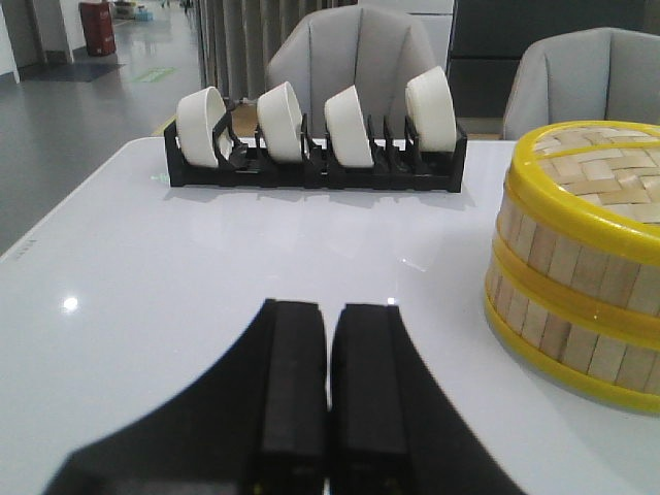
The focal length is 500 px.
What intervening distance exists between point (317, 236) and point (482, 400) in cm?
27.4

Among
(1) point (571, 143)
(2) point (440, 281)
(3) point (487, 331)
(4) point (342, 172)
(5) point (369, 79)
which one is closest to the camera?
(1) point (571, 143)

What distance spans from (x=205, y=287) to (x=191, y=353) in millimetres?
93

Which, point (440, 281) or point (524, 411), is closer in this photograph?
point (524, 411)

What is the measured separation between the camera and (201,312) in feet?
1.488

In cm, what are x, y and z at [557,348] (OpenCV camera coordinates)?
(16.7, 9.1, 37.5)

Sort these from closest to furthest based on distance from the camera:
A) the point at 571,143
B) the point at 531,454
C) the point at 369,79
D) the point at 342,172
the point at 531,454, the point at 571,143, the point at 342,172, the point at 369,79

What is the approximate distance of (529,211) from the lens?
0.368m

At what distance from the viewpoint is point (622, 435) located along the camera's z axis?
341 millimetres

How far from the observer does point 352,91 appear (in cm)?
68.5

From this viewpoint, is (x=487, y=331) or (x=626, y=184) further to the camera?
(x=487, y=331)

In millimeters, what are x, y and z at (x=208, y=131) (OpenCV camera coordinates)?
(-162, -124, 674)

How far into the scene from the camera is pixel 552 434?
341 mm

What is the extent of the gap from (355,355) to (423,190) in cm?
61.9

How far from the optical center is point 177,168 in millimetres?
694

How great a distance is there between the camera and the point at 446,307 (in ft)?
1.528

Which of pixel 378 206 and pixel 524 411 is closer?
pixel 524 411

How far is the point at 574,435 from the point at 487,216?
33.3cm

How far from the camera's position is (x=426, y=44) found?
4.557ft

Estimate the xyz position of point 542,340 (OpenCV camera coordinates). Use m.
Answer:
(0.160, 0.087, 0.383)

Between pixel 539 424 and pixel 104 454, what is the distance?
349 millimetres

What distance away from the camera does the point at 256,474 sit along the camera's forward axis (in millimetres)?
71

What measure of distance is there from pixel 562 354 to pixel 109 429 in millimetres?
322
